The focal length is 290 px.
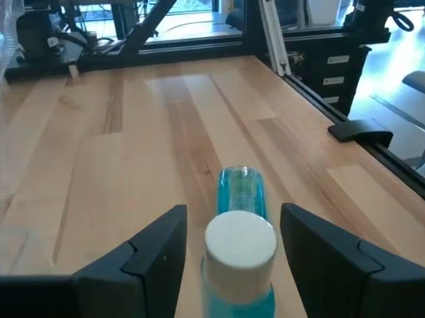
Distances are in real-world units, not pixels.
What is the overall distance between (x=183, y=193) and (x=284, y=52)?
0.32m

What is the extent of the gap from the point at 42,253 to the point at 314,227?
7.29 inches

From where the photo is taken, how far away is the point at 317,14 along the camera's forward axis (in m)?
3.72

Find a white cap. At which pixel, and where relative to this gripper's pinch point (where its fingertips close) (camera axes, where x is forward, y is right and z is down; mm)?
(239, 244), offset (-21, -1, 7)

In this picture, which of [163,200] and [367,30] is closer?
[163,200]

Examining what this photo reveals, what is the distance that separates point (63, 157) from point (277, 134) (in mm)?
219

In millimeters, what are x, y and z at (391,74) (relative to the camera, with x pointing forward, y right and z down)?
(2585, 1620, -764)

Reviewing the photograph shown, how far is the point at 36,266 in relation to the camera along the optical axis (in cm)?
18.2

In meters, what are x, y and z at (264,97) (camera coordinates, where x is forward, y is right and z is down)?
(0.383, 0.069, -0.082)

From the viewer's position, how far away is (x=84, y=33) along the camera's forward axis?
1.656 feet

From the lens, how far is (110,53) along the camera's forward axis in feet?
1.56

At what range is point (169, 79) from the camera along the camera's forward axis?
17.33 inches

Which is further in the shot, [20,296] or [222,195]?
[222,195]

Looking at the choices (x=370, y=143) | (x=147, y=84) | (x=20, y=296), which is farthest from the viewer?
(x=147, y=84)

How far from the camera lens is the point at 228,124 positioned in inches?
12.81

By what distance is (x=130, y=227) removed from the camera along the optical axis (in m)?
0.21

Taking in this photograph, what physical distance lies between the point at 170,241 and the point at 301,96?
0.35m

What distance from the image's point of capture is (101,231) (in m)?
0.21
